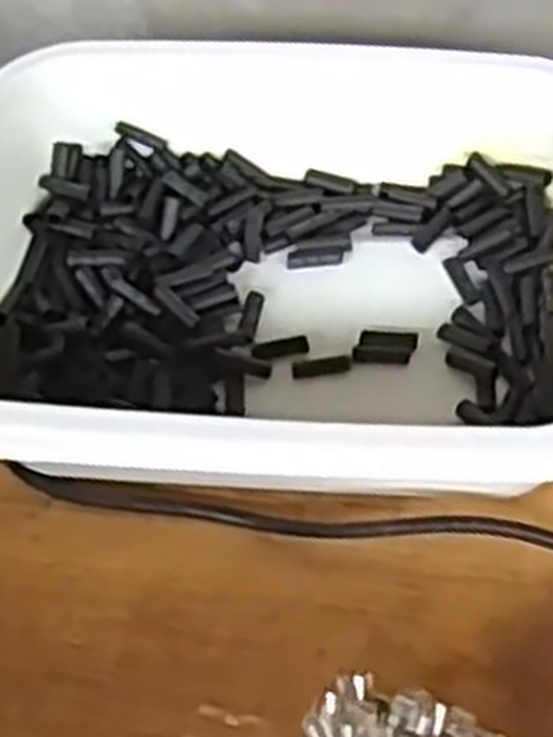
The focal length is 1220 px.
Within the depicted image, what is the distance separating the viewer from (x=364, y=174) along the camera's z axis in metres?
0.58

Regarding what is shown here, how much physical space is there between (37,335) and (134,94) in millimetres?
131

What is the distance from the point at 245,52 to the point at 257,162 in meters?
0.05

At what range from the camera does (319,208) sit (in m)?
0.58

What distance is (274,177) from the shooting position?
0.59 m

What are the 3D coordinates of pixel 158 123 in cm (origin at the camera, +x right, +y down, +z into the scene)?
(-5.7, -11.9, 58.7)

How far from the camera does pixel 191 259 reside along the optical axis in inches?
22.24

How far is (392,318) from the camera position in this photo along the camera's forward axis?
1.785ft

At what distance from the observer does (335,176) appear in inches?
23.04

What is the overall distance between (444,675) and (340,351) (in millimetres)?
146

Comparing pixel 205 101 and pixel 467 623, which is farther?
pixel 205 101

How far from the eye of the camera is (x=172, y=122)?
1.930ft

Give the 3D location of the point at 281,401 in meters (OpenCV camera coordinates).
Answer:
(0.003, 0.013, 0.524)

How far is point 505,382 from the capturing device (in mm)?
513

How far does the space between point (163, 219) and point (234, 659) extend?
0.680 ft

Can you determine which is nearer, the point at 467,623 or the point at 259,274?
the point at 467,623

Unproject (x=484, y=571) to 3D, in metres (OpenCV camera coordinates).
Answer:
(0.082, 0.079, 0.486)

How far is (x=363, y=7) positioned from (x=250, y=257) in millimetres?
179

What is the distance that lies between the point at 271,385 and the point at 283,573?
7.8 cm

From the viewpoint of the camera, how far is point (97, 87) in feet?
1.90
